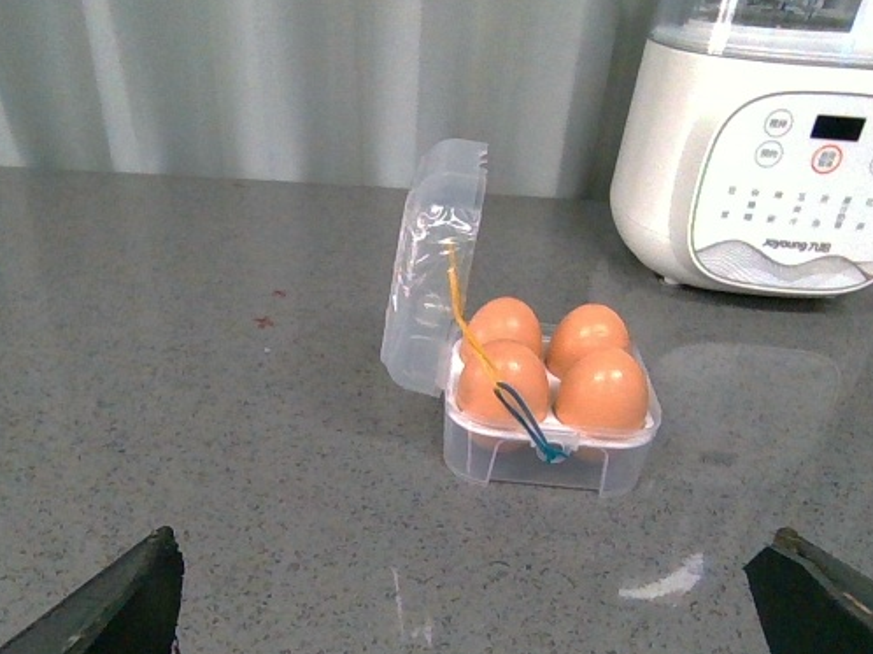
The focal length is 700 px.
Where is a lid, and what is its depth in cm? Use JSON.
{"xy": [426, 225], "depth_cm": 31.6}
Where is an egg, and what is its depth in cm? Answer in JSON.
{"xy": [589, 327], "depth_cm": 34.9}
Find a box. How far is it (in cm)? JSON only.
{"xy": [423, 365], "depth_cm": 33.0}
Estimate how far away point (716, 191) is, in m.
0.474
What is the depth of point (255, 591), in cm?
27.0
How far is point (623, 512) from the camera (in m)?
0.320
